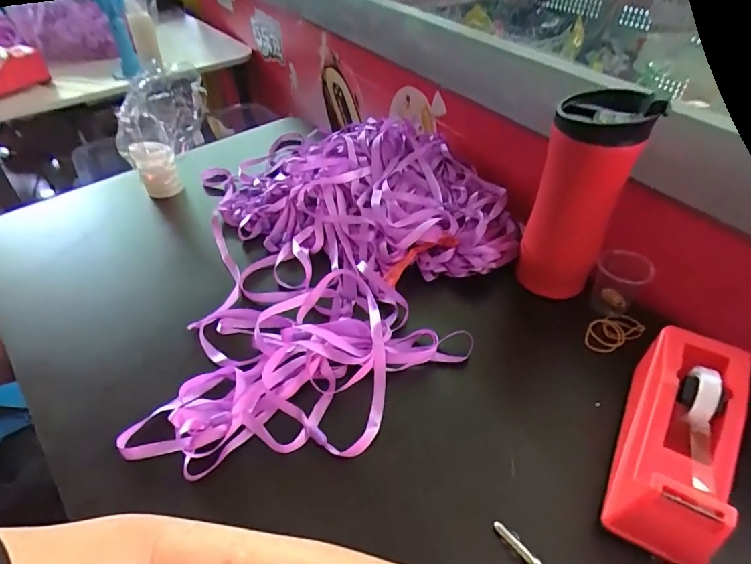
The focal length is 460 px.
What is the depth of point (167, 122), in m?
0.54
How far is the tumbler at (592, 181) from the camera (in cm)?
43.6
